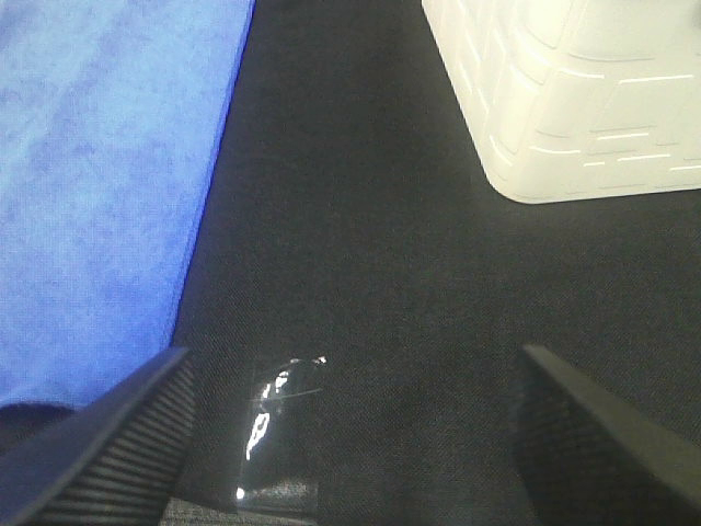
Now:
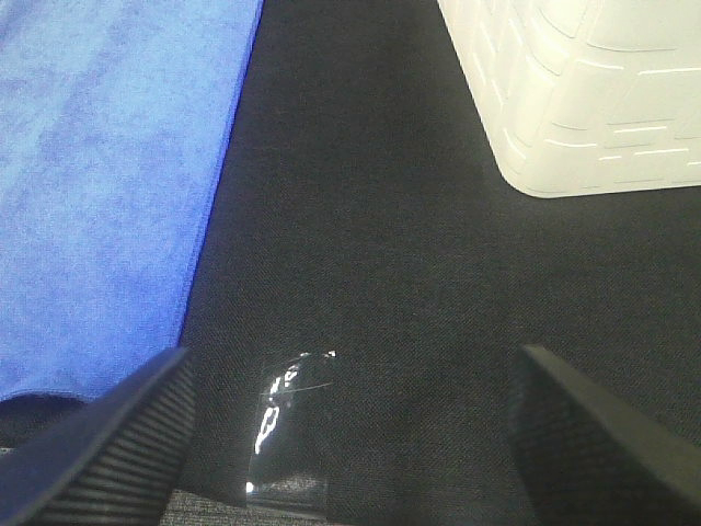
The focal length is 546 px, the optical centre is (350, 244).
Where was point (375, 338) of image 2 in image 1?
[365, 343]
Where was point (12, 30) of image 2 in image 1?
[2, 41]
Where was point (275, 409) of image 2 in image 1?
[265, 415]
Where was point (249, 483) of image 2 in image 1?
[240, 489]
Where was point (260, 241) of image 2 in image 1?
[250, 249]
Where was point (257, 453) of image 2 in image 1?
[248, 459]
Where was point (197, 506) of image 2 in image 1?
[189, 514]
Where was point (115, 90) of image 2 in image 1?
[105, 100]
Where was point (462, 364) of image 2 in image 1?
[451, 368]
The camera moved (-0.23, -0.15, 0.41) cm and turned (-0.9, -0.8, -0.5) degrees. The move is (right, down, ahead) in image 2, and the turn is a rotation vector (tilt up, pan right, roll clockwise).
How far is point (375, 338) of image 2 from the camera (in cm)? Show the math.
Same point in image 1: (365, 343)
Lens distortion: small
With the camera's turn undone = (365, 343) rotated by (0.9, 0.8, 0.5) degrees = (372, 334)
Disparity in y = 334 − 338 = -4 px, too small to triangulate
Estimated depth ≈ 36.9 cm
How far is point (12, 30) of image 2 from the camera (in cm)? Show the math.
Same point in image 1: (2, 41)
Lens distortion: small
With the camera's turn undone = (2, 41) rotated by (0.9, 0.8, 0.5) degrees = (12, 30)
Disparity in x = 12 − 12 = 0 px, too small to triangulate
Estimated depth ≈ 54.7 cm
